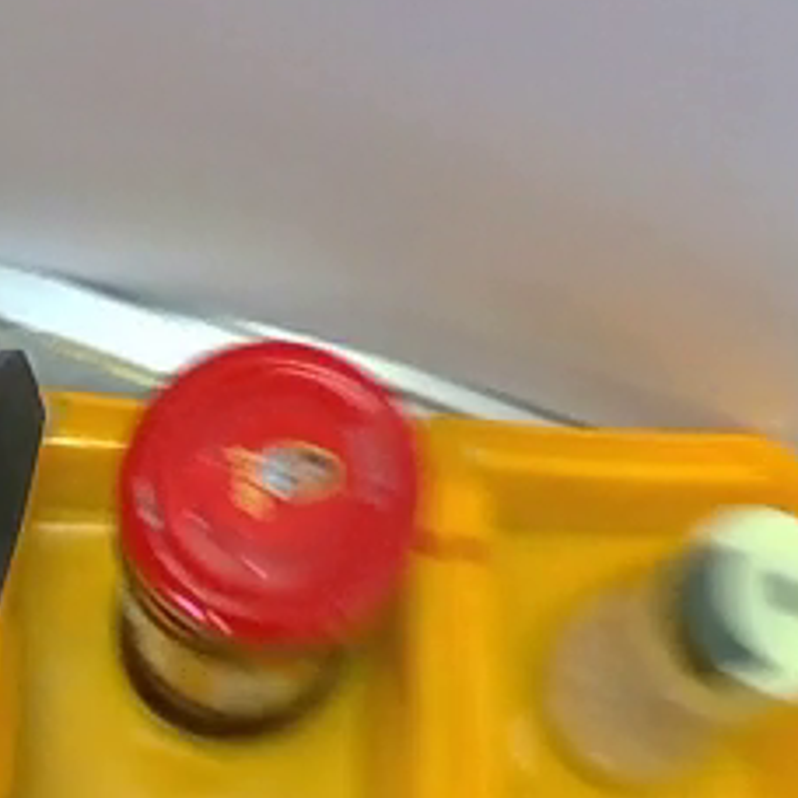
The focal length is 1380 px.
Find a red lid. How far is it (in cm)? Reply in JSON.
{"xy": [264, 488], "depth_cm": 28.2}
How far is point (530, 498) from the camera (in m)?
0.417
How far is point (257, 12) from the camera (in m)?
0.304
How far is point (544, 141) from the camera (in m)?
0.312
